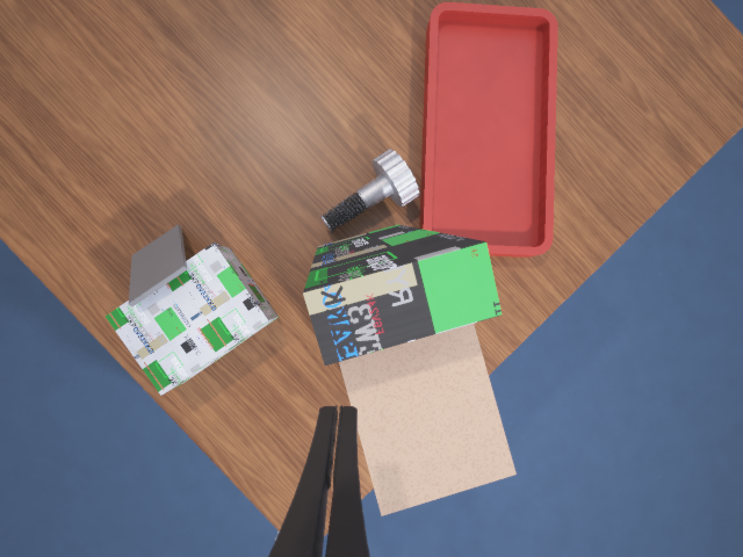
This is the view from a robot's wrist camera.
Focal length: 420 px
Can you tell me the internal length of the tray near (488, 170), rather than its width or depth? 211 mm
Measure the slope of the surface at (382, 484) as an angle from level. 0 deg
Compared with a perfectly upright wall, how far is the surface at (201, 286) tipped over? 90 deg
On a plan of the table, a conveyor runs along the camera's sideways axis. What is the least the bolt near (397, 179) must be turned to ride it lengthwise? 34 deg
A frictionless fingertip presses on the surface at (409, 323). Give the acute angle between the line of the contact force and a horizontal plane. 79 deg
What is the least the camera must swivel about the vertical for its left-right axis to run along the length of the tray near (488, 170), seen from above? 88 deg
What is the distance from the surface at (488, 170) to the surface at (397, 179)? 99 mm
